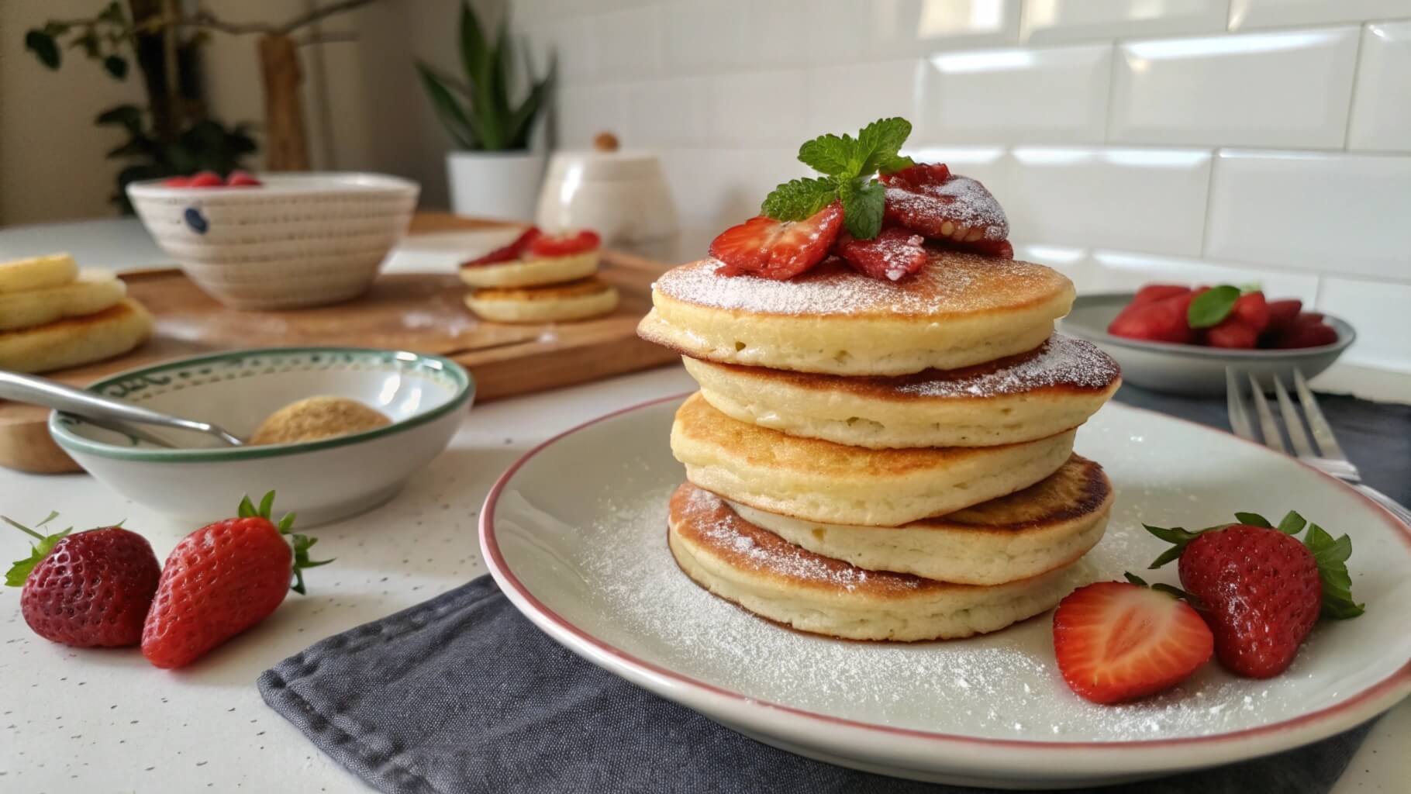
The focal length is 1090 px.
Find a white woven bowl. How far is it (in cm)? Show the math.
Location: (280, 233)
Endpoints: (153, 236), (404, 233)
Apparent size = sqrt((404 - 153)**2 + (236 - 233)**2) = 251 px
Real size ~ 13.8 cm
Depth = focal length * real size / apparent size = 1090 * 13.8 / 251 = 59.9 cm
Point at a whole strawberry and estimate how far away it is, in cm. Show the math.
Location: (1260, 585)
Endpoints: (1153, 563), (1359, 611)
Apparent size = sqrt((1359 - 1153)**2 + (611 - 563)**2) = 212 px
Real size ~ 4.8 cm
Depth = focal length * real size / apparent size = 1090 * 4.8 / 212 = 24.7 cm
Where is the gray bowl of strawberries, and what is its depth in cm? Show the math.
Location: (1197, 347)
Endpoints: (1058, 327), (1343, 350)
Apparent size = sqrt((1343 - 1058)**2 + (350 - 327)**2) = 286 px
Real size ~ 11.7 cm
Depth = focal length * real size / apparent size = 1090 * 11.7 / 286 = 44.6 cm
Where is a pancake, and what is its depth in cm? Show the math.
Location: (925, 398)
Endpoints: (713, 402), (1115, 389)
Apparent size = sqrt((1115 - 713)**2 + (402 - 389)**2) = 402 px
Real size ~ 10.1 cm
Depth = focal length * real size / apparent size = 1090 * 10.1 / 402 = 27.4 cm
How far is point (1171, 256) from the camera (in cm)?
55.2
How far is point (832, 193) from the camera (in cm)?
29.4
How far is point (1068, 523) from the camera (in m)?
0.28
